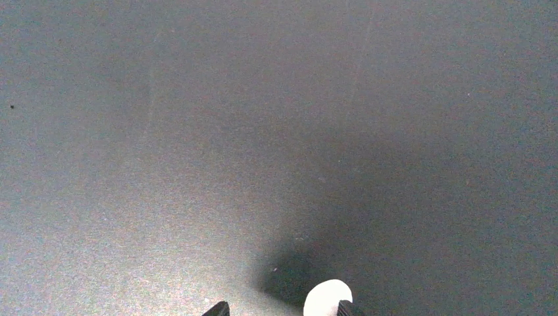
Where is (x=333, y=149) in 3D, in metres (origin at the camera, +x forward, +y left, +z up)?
(0.133, -0.027, 0.005)

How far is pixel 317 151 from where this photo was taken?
0.134m

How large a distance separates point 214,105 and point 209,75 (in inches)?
0.66

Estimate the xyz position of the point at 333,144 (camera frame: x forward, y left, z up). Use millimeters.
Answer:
(134, -27, 7)

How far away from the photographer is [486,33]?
0.134 m

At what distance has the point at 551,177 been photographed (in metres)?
0.120

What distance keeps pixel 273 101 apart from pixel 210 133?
0.116ft

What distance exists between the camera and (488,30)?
5.26 inches

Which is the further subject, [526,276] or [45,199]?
[45,199]

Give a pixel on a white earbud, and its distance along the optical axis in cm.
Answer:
(326, 297), 11.8 cm

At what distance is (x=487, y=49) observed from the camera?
0.434 feet

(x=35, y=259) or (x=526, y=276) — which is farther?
(x=35, y=259)

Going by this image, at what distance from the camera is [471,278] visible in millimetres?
118

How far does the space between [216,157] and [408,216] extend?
93mm

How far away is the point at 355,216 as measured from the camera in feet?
0.418

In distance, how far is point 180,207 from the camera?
13.8cm

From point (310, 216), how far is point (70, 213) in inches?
4.80
